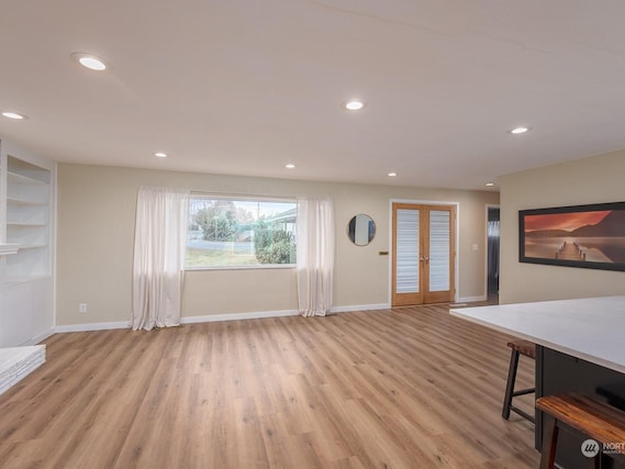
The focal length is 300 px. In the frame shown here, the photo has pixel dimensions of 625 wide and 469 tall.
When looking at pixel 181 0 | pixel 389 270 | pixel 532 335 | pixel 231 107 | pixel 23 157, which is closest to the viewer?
pixel 181 0

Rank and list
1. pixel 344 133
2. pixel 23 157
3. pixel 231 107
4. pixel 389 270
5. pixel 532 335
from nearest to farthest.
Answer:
1. pixel 532 335
2. pixel 231 107
3. pixel 344 133
4. pixel 23 157
5. pixel 389 270

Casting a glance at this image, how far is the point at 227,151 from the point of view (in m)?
3.45

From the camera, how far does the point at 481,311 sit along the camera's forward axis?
1990 mm

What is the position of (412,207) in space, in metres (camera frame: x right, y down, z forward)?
(2.02, -0.55, 5.96)

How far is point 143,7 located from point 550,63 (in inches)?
81.8

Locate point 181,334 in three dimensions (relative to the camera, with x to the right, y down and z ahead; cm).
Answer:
(-182, 139, 416)

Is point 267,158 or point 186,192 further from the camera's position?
point 186,192

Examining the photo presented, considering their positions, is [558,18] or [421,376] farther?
[421,376]

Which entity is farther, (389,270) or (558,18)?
(389,270)

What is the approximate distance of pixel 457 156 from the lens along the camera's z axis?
11.9 feet

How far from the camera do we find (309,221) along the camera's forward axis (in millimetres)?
5185

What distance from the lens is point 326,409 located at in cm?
235

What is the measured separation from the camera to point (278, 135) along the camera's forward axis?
291cm

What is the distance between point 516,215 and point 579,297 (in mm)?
1326

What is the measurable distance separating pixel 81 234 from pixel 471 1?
5.09m

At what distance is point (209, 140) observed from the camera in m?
3.07

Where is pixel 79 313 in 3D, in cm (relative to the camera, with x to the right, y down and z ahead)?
(-331, 113, 427)

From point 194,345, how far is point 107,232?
2.17 meters

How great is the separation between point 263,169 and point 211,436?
3.33 metres

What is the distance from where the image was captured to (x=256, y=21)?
135cm

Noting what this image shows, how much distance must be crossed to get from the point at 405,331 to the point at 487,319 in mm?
2760

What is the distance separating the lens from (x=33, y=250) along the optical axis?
13.1 feet
